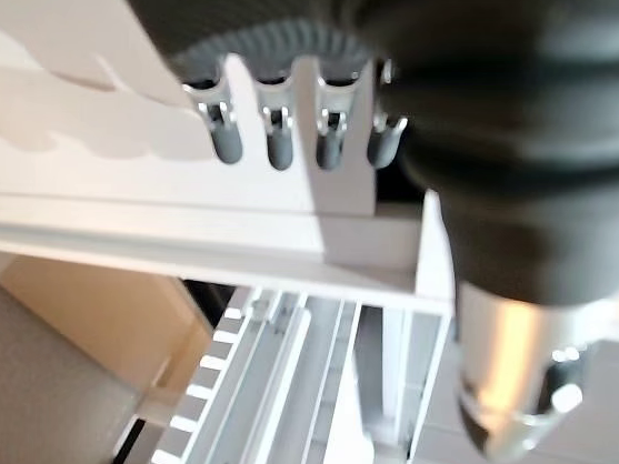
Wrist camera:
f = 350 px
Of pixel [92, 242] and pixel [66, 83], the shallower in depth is pixel [66, 83].
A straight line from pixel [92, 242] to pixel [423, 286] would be 34.4cm long.
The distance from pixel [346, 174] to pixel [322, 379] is 22.5cm.
